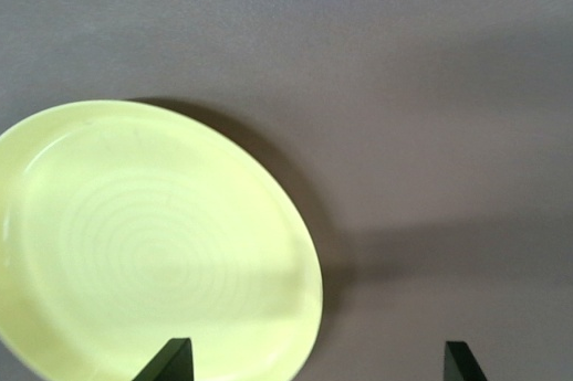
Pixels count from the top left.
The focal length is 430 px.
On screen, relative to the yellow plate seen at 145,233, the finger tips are lower.
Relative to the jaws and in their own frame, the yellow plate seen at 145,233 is 0.095m to the left, 0.033m up and 0.062m forward.
